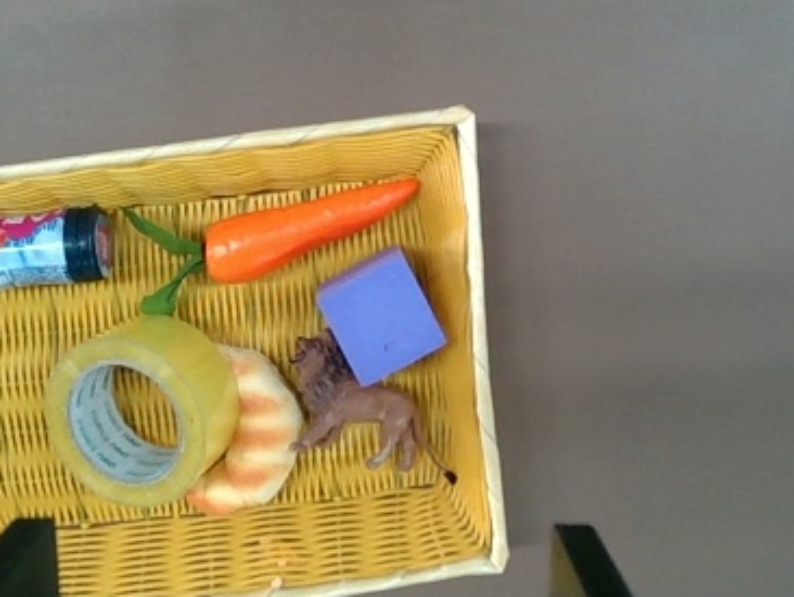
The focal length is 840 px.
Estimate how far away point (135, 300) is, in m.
0.57
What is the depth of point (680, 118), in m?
0.56
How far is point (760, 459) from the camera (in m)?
0.59
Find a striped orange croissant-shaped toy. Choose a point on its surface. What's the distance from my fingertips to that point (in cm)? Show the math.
Where the fingertips would meet: at (312, 543), depth ~ 16.4 cm
Striped orange croissant-shaped toy: at (248, 456), depth ~ 54.5 cm
Ahead = object depth - fingertip depth = 54.5 - 16.4 = 38.1 cm
Right of the fingertips ~ -6.6 cm
Down from the fingertips ~ 8.2 cm
Straight-line distance = sqrt(ahead**2 + right**2 + down**2) = sqrt(38.1**2 + (-6.6)**2 + 8.2**2) = 39.5 cm
